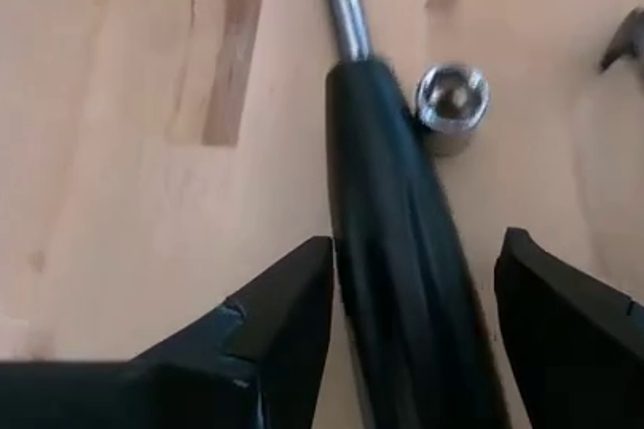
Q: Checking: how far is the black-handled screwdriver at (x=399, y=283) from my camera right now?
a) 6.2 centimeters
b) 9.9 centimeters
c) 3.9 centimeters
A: b
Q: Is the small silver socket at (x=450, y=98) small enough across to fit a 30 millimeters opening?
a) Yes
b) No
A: a
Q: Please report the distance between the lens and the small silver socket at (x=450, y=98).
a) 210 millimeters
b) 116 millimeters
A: b
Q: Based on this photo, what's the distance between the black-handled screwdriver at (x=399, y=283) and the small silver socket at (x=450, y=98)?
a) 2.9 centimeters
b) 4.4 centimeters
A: b
